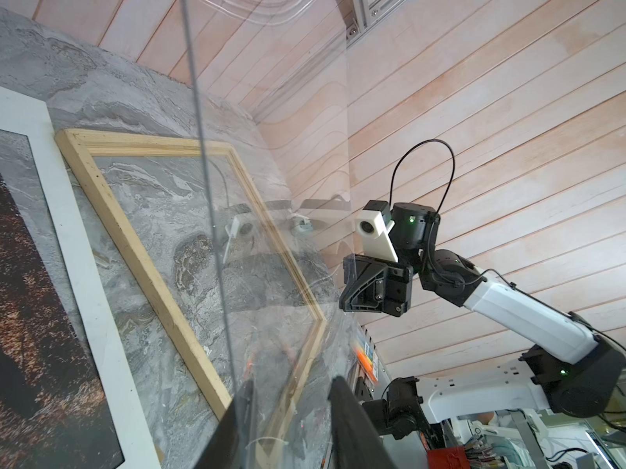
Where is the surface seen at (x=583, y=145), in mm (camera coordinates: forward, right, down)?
(665, 617, -189)

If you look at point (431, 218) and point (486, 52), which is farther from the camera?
point (486, 52)

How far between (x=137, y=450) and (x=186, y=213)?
276 mm

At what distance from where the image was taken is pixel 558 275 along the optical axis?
28.44 inches

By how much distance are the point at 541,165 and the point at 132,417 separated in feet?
2.983

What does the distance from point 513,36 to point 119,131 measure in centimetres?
84.2

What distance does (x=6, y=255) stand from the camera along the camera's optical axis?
0.636ft

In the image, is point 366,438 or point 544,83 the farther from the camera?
point 544,83

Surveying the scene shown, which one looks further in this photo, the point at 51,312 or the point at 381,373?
the point at 381,373

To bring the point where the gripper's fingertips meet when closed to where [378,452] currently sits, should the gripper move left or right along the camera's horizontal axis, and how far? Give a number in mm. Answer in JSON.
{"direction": "right", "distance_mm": 24}

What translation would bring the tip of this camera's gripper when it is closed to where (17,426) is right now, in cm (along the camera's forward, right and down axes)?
(7.1, -19.8, 7.2)

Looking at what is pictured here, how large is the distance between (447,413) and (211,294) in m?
0.491

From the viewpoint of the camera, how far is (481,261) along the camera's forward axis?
764 mm

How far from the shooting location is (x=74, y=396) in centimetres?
19.7

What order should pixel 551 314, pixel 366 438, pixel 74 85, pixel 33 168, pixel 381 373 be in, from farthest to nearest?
pixel 381 373, pixel 551 314, pixel 74 85, pixel 33 168, pixel 366 438

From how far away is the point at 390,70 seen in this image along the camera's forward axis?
735mm

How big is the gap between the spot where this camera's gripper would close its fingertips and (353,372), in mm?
640

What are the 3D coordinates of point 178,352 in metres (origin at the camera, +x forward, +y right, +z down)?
(0.289, -0.155, 0.128)

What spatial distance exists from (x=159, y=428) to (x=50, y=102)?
0.354 m

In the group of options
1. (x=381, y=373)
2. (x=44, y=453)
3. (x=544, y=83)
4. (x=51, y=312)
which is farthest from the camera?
(x=381, y=373)

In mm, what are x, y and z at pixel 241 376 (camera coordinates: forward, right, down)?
(347, -98, 181)

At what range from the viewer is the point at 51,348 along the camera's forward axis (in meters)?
0.195

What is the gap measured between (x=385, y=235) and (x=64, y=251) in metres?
0.362

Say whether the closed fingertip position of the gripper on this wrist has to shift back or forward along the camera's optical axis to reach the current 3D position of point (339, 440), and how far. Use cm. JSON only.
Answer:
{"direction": "back", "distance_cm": 2.3}

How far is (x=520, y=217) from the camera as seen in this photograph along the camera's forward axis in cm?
72.0

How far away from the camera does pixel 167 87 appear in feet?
1.582

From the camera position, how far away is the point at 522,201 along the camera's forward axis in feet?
2.338
